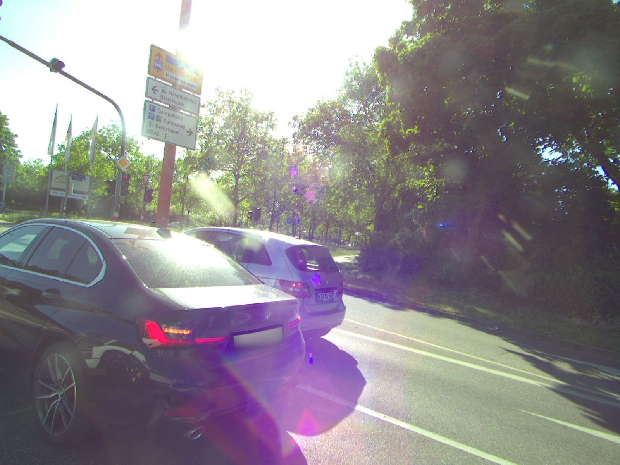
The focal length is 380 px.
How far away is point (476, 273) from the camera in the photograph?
1474 cm

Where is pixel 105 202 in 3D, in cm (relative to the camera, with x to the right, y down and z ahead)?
(-4043, -562, 7435)

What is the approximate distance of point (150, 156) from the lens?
7149 cm

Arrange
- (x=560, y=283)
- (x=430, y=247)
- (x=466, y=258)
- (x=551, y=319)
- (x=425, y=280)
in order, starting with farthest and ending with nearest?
(x=430, y=247)
(x=425, y=280)
(x=466, y=258)
(x=560, y=283)
(x=551, y=319)

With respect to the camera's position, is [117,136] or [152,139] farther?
[117,136]

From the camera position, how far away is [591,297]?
11.0 meters

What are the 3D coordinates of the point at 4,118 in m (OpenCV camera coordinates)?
(-44.01, -15.75, 54.13)

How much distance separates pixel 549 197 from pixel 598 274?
16.3ft

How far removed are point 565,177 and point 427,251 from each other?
591cm

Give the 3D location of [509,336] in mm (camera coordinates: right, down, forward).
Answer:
(4798, 2414, 9317)

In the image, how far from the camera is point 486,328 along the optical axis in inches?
400

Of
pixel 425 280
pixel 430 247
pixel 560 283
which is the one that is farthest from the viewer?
pixel 430 247

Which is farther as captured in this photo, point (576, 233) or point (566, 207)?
point (566, 207)

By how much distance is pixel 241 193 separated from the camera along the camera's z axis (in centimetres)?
3384

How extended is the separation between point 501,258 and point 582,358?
6158 mm

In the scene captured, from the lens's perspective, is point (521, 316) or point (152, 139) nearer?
point (521, 316)

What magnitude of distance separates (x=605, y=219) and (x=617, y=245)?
5.19 feet

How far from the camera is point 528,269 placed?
42.5ft

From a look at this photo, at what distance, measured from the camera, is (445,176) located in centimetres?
1278

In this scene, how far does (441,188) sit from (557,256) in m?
4.33

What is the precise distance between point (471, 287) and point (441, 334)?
6.22m

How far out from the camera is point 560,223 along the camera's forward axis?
14.4 metres

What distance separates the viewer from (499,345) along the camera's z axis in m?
8.02
